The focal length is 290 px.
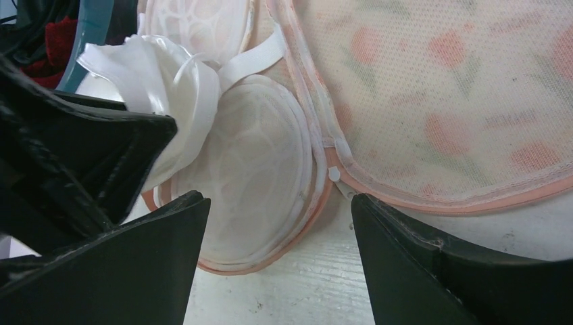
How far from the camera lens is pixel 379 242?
4.32 inches

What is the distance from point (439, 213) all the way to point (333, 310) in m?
0.097

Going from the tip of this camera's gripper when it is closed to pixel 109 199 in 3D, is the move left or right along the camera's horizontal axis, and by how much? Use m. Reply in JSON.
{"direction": "left", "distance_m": 0.089}

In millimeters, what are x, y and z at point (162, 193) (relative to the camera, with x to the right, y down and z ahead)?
(-119, 31, 287)

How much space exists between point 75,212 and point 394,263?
127mm

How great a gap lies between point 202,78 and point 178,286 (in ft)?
0.506

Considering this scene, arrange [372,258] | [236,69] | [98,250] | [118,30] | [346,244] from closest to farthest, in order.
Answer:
[98,250] < [372,258] < [346,244] < [236,69] < [118,30]

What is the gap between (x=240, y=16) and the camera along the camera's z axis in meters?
0.263

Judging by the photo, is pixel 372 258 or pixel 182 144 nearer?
pixel 372 258

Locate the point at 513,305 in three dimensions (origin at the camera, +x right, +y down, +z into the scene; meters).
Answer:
(0.040, 0.025, 0.050)

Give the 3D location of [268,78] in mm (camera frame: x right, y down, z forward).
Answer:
(-12, -65, 230)

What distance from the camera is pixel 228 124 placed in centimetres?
25.5

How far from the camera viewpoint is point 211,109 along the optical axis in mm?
226

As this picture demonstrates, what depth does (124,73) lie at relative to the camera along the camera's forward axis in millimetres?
210

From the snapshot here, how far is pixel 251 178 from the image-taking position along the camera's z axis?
0.240 metres

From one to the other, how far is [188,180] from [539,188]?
0.855 ft

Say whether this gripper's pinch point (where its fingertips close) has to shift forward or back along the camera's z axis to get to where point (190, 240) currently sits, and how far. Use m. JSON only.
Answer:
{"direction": "back", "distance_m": 0.024}

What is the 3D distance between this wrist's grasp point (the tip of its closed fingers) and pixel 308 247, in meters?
0.084

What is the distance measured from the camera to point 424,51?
0.601 feet

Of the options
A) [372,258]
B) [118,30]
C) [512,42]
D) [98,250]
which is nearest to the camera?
[98,250]

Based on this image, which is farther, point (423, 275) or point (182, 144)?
point (182, 144)

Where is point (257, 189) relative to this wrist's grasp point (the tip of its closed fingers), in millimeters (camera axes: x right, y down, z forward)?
(-18, 3, 84)

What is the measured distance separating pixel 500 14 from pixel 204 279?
297mm

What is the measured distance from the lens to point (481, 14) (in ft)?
0.551

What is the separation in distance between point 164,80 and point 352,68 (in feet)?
0.457

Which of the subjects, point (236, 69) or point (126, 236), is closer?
point (126, 236)

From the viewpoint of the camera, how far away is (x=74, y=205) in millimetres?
120
